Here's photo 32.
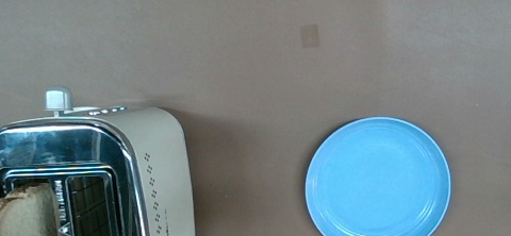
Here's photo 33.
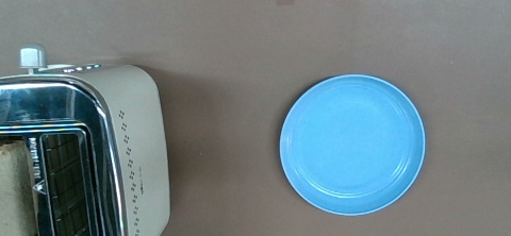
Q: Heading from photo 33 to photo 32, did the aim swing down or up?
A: up
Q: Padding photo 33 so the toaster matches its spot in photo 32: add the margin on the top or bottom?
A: top
